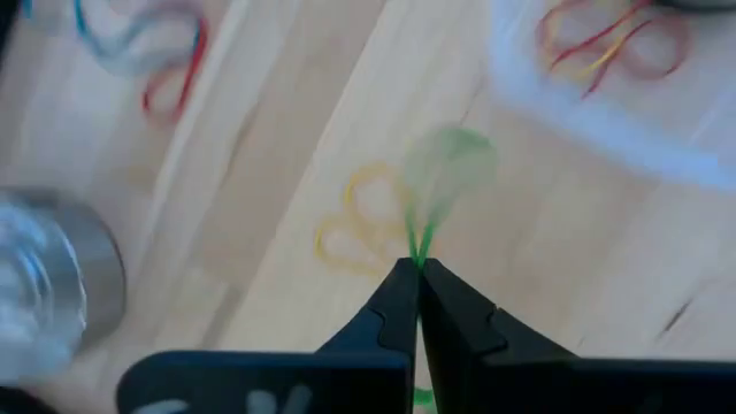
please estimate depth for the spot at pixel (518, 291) 227 millimetres
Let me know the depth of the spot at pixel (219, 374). 35 millimetres
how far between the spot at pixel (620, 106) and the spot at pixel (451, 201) 108 millimetres
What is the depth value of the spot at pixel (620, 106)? 208 millimetres
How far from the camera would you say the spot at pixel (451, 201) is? 229 millimetres
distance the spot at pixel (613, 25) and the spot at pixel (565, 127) 59 millimetres
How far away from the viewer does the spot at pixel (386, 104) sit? 230 millimetres
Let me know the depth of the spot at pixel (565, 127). 215 millimetres
